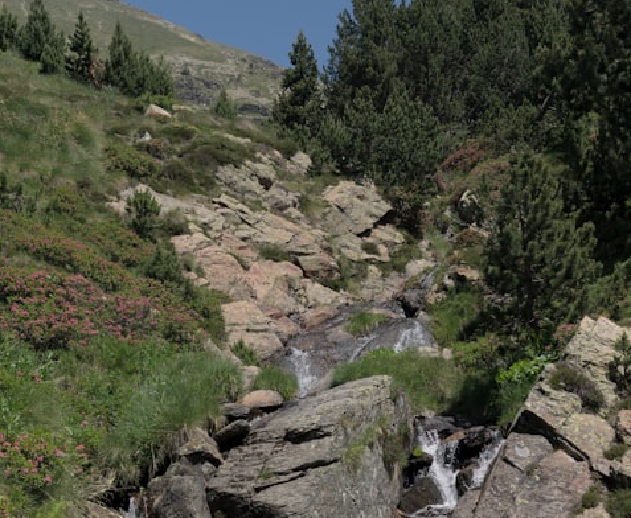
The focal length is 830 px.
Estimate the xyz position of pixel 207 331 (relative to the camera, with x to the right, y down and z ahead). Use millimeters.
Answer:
(-3273, 2242, 25725)

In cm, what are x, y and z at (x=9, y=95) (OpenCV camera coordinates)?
(-1346, -719, 3895)

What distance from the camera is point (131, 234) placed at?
2967 centimetres

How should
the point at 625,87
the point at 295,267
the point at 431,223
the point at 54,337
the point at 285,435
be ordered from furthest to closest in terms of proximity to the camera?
the point at 431,223
the point at 295,267
the point at 625,87
the point at 54,337
the point at 285,435

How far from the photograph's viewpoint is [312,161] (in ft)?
147

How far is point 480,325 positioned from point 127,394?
36.5 ft

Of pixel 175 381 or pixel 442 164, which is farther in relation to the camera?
pixel 442 164

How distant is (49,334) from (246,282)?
494 inches

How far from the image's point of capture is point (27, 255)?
23.7 metres

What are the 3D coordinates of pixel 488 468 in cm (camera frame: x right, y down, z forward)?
(377, 456, 1743)

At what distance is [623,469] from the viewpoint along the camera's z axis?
627 inches

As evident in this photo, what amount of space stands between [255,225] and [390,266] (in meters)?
6.59

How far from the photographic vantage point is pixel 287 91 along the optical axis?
52594 millimetres

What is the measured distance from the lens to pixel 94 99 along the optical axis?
141 feet

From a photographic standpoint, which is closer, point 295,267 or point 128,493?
point 128,493

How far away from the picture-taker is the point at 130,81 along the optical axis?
163 ft

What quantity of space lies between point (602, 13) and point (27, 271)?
19.0 m

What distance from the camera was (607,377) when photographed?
17.8m

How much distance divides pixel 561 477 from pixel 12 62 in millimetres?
37916

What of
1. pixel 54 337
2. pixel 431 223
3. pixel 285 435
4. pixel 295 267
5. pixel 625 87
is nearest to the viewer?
pixel 285 435

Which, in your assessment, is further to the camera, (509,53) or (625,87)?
(509,53)

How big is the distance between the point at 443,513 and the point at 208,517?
210 inches

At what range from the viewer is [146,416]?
16953 mm
